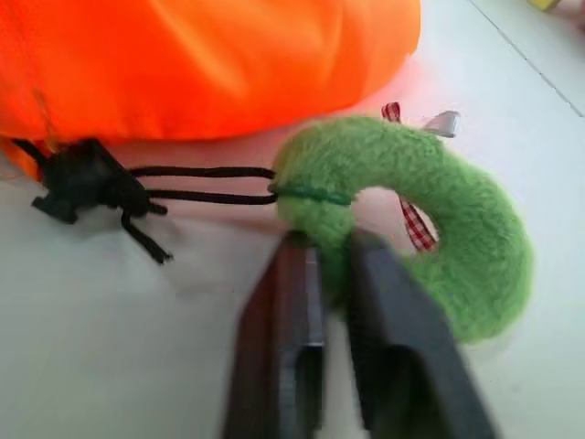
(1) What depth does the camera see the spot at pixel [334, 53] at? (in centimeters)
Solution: approx. 12.5 centimeters
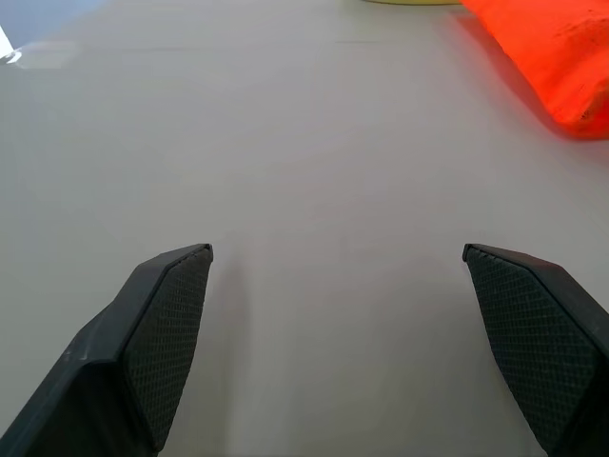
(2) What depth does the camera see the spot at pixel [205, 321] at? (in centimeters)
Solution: approx. 10.5 centimeters
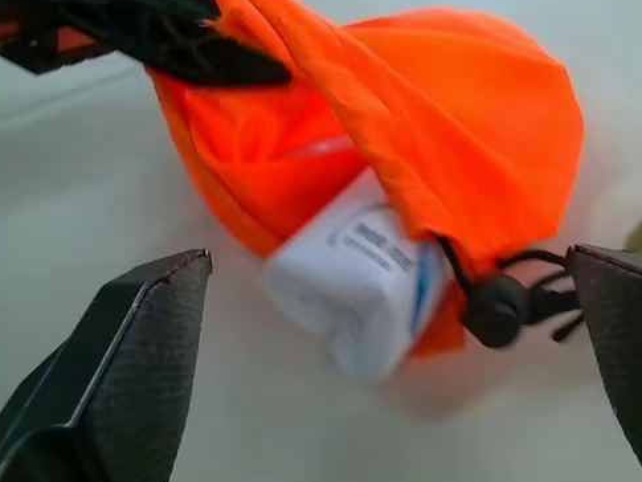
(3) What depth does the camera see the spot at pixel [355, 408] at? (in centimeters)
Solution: approx. 13.5 centimeters
